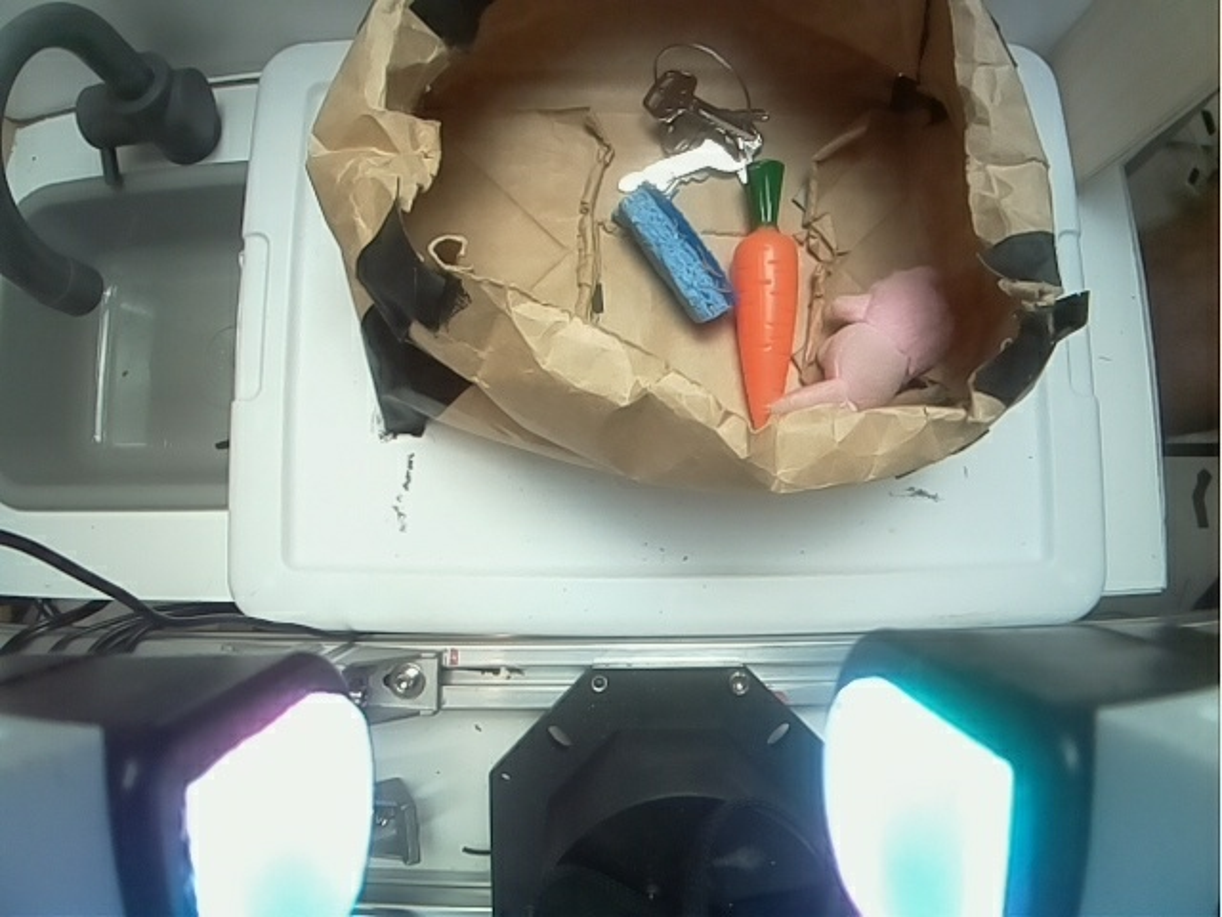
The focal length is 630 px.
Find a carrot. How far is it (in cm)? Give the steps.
Pixel: (766, 306)
Endpoints: (734, 294), (797, 294)
Span in the image = 797 - 734 = 63 px
Real span ~ 2.8 cm
Distance from the camera = focal length * real span / span in the image = 630 * 2.8 / 63 = 28.0 cm
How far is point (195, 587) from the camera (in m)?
0.310
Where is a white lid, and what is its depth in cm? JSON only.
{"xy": [648, 535], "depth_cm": 29.6}
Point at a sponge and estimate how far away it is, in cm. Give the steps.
Pixel: (676, 255)
Endpoints: (630, 193), (725, 316)
Span in the image = sqrt((725 - 630)**2 + (316 - 193)**2) = 155 px
Real span ~ 7.3 cm
Distance from the camera = focal length * real span / span in the image = 630 * 7.3 / 155 = 29.7 cm
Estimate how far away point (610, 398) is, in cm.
18.7
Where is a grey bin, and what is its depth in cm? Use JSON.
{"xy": [113, 363], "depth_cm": 33.0}
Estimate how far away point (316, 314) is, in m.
0.308
